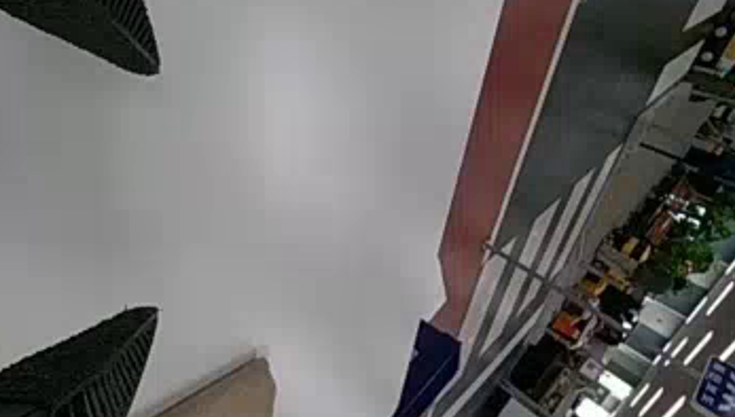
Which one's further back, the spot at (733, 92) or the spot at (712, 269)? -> Farther: the spot at (712, 269)
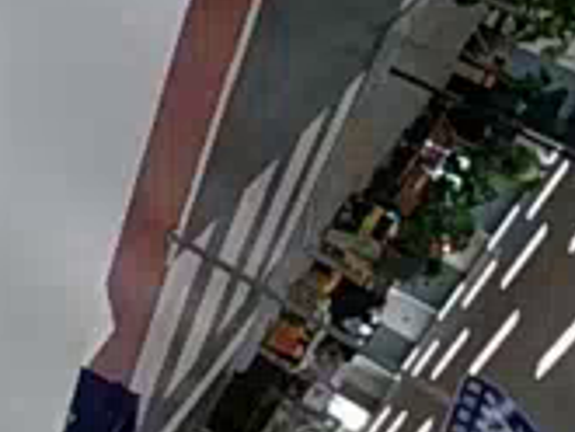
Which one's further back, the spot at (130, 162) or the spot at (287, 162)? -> Farther: the spot at (287, 162)
